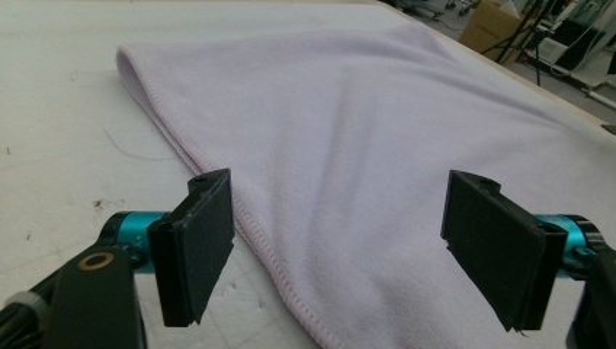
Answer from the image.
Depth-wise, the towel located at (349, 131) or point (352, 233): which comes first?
Point (352, 233).

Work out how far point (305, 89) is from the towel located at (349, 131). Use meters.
Around 0.060m.

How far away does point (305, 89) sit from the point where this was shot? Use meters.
Around 0.268m.

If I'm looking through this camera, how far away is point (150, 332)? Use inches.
Around 4.5in.

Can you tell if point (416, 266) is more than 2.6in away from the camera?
Yep.

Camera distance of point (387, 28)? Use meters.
Around 0.445m.

